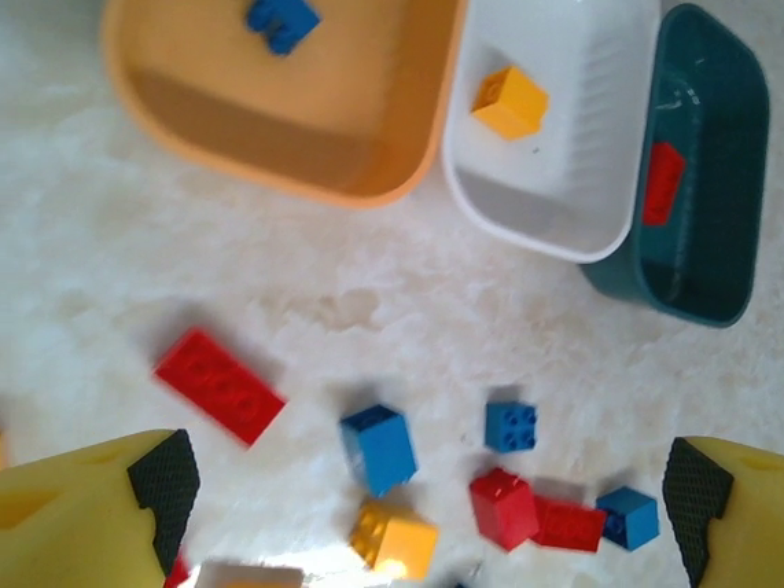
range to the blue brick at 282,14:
286 mm
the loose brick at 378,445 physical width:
37 mm
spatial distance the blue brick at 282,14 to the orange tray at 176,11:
58 mm
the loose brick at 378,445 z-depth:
313 mm
